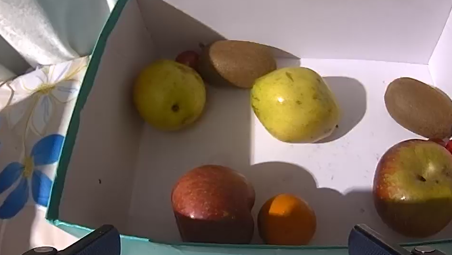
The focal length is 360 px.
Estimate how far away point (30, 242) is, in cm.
28.7
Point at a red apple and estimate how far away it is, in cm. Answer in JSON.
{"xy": [416, 184], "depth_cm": 21.5}
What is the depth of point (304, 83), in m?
0.260
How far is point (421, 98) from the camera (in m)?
0.268
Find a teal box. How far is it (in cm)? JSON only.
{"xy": [368, 29], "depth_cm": 29.4}
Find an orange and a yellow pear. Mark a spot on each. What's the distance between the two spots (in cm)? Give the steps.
Orange: pixel (286, 217), depth ~ 23.5 cm
Yellow pear: pixel (297, 107), depth ~ 25.8 cm
Offset in the image plane ~ 7.6 cm
Depth offset = 25.8 - 23.5 = 2.3 cm
Distance = sqrt(offset in the image plane**2 + depth offset**2) = sqrt(7.6**2 + 2.3**2) = 7.9 cm
